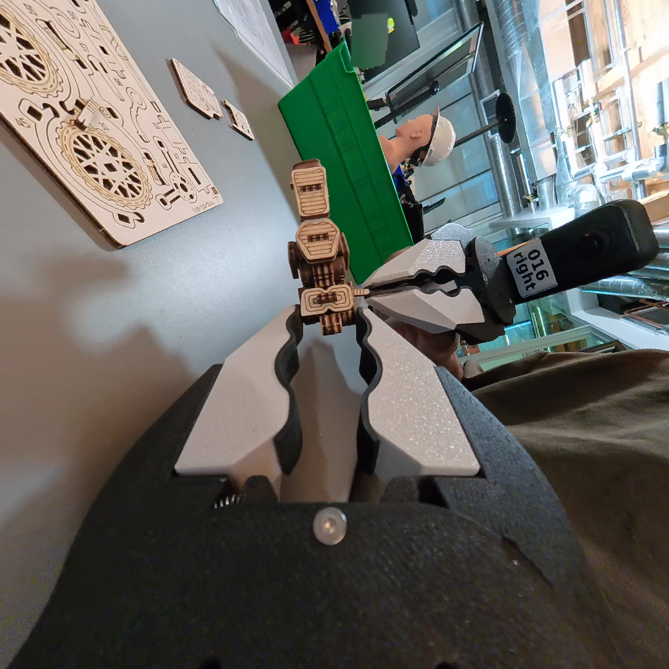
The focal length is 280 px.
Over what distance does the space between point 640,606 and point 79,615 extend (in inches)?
8.64

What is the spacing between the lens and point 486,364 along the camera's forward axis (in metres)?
3.837

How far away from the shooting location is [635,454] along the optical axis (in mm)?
182

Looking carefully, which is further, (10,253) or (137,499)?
(10,253)

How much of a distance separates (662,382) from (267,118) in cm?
45.3

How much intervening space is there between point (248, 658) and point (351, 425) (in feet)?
0.767

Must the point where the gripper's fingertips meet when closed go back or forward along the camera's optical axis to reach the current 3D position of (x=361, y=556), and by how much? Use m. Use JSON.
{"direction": "back", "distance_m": 0.106}

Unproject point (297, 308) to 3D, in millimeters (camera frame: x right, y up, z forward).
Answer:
(-17, 12, 127)

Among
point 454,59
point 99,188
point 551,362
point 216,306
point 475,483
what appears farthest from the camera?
point 454,59

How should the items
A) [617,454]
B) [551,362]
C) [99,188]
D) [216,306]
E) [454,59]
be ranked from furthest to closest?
1. [454,59]
2. [551,362]
3. [617,454]
4. [216,306]
5. [99,188]

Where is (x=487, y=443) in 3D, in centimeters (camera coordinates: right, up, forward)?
(3.7, -2.7, 6.9)

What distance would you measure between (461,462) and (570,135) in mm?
5112

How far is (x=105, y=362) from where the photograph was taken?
9.3 cm

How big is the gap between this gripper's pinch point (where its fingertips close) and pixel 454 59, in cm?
131.0

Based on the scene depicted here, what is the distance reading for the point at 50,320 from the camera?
8.4 cm

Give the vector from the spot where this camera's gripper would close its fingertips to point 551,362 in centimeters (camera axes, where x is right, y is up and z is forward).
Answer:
(24.7, -4.6, 16.6)

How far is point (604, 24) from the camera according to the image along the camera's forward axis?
316.2 centimetres

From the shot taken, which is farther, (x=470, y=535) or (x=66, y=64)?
(x=66, y=64)

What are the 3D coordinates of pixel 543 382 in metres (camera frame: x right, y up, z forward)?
(0.210, -0.048, 0.283)

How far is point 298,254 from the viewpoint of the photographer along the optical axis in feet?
0.419

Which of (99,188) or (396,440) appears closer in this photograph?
(396,440)

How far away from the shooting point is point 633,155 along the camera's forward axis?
112.22 inches

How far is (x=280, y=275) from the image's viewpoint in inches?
8.91

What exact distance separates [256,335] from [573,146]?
5061mm

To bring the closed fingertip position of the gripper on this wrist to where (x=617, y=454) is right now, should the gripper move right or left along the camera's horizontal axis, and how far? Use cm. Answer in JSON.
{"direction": "right", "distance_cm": 18.9}

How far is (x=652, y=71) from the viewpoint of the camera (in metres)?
2.796
